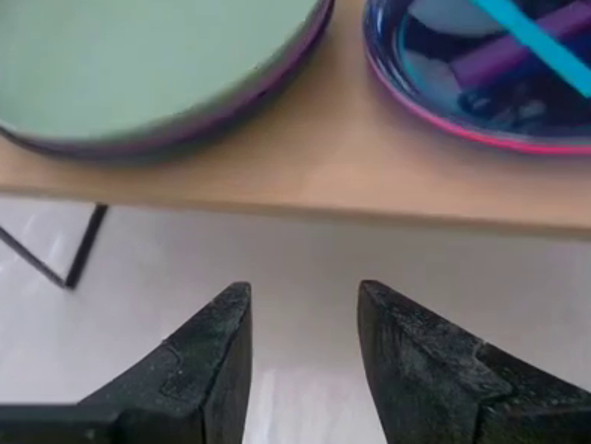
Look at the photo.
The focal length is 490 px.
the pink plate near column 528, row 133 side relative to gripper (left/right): right
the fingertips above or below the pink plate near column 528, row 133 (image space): below
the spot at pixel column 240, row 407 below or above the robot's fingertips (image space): below
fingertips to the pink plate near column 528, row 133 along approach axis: 4.3 in
